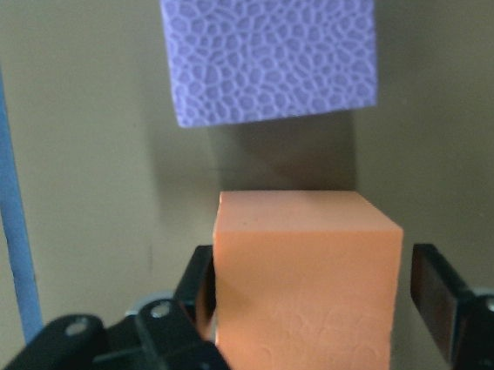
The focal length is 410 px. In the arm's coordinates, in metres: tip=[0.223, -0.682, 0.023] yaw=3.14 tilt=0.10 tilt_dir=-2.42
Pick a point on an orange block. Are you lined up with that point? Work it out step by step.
Orange block: pixel (307, 260)
Where the gripper would land: (315, 264)
Error right in the image ≈ -0.005 m
Error up in the image ≈ 0.012 m
Image right, in the arm's axes = (cos(yaw), sin(yaw)) = (cos(3.14), sin(3.14)) = (-1.000, 0.002)
Image up, in the arm's axes = (-sin(yaw), cos(yaw)) = (-0.002, -1.000)
Move = error right * image right + error up * image up = -0.005 * (-1.000, 0.002) + 0.012 * (-0.002, -1.000) = (0.005, -0.012) m
New position = tip + move = (0.223, -0.682) + (0.005, -0.012) = (0.228, -0.694) m
Length of the move = sqrt(0.005^2 + (-0.012)^2) = 0.013 m
Lined up (within 0.02 m)? 0.013 < 0.02, so yes
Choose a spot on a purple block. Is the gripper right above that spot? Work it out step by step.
Purple block: pixel (270, 37)
Where the gripper would land: (315, 264)
Error right in the image ≈ -0.016 m
Error up in the image ≈ 0.081 m
Image right, in the arm's axes = (cos(yaw), sin(yaw)) = (cos(3.14), sin(3.14)) = (-1.000, 0.002)
Image up, in the arm's axes = (-sin(yaw), cos(yaw)) = (-0.002, -1.000)
Move = error right * image right + error up * image up = -0.016 * (-1.000, 0.002) + 0.081 * (-0.002, -1.000) = (0.016, -0.081) m
New position = tip + move = (0.223, -0.682) + (0.016, -0.081) = (0.239, -0.763) m
Length of the move = sqrt(0.016^2 + (-0.081)^2) = 0.083 m
Lined up (within 0.02 m)? 0.083 >= 0.02, so no
